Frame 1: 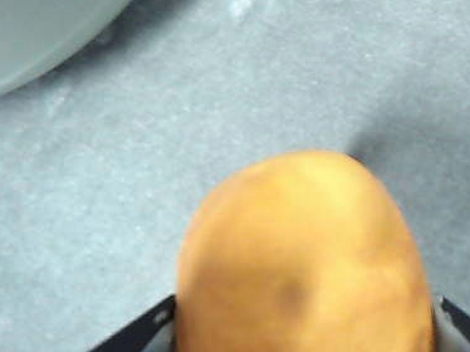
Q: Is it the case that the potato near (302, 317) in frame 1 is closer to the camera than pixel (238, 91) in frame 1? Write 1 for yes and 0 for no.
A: 1
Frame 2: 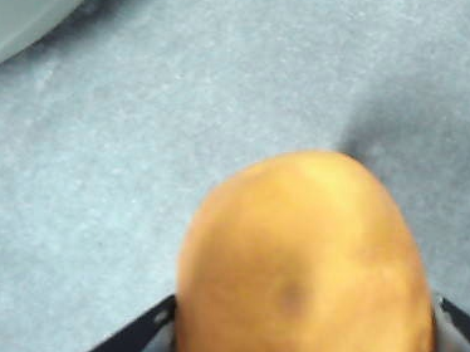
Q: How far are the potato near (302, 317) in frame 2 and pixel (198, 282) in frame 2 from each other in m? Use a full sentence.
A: The potato near (302, 317) in frame 2 and pixel (198, 282) in frame 2 sit about 0.024 m from each other.
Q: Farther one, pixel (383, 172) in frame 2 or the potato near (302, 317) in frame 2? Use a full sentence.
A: Of pixel (383, 172) in frame 2 and the potato near (302, 317) in frame 2, the one sitting further away is pixel (383, 172) in frame 2.
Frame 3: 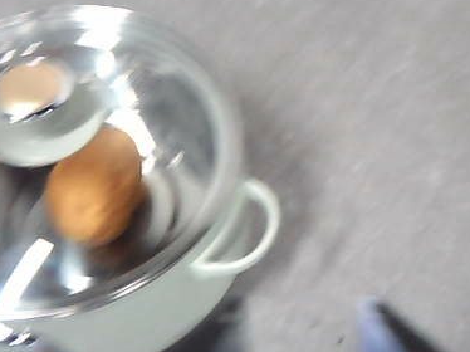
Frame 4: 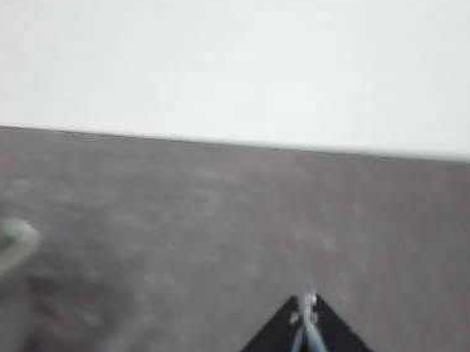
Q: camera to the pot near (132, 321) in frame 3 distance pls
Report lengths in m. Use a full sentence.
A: The range from the camera to the pot near (132, 321) in frame 3 is 0.370 m.
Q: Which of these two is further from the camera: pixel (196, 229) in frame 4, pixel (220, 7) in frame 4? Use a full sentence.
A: Out of pixel (196, 229) in frame 4 and pixel (220, 7) in frame 4, the one further from the camera is pixel (220, 7) in frame 4.
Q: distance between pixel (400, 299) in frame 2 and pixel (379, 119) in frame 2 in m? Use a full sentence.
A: Measured point to point, pixel (400, 299) in frame 2 and pixel (379, 119) in frame 2 are 0.103 m apart.
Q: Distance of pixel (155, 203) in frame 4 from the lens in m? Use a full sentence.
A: The depth of pixel (155, 203) in frame 4 is 0.671 m.
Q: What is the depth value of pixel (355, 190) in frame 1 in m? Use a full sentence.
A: The camera sees pixel (355, 190) in frame 1 at a depth of 0.117 m.
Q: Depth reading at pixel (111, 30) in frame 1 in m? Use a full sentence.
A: Measured from the camera, pixel (111, 30) in frame 1 is 0.234 m away.
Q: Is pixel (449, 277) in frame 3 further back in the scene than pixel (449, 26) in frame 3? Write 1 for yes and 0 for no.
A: 0
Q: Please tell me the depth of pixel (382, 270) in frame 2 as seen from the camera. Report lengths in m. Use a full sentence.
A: Relative to the camera, pixel (382, 270) in frame 2 sits at a depth of 0.106 m.
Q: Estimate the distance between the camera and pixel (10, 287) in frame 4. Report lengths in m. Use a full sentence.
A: The picture puts pixel (10, 287) in frame 4 at a depth of 0.384 m.
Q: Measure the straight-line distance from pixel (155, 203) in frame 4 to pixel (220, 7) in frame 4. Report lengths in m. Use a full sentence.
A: The distance from pixel (155, 203) in frame 4 to pixel (220, 7) in frame 4 is 0.296 m.
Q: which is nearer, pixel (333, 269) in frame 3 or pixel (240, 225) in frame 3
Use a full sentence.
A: Comparing how far pixel (333, 269) in frame 3 and pixel (240, 225) in frame 3 are from the camera, the nearer is pixel (240, 225) in frame 3.
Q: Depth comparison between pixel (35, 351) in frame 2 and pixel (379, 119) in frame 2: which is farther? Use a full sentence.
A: Of the pair pixel (35, 351) in frame 2 and pixel (379, 119) in frame 2, the one farther out is pixel (35, 351) in frame 2.
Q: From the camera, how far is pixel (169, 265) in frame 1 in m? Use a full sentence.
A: Seen from the camera, pixel (169, 265) in frame 1 lies at a depth of 0.223 m.
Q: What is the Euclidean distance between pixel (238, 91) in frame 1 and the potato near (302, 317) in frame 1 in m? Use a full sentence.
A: Taking depth into account, pixel (238, 91) in frame 1 and the potato near (302, 317) in frame 1 are 0.133 m apart.
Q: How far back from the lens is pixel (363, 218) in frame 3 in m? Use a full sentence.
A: From where the picture was taken, pixel (363, 218) in frame 3 is about 0.504 m away.
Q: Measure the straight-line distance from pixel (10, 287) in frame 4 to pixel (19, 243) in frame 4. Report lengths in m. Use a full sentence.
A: A straight line from pixel (10, 287) in frame 4 to pixel (19, 243) in frame 4 would be 0.039 m long.
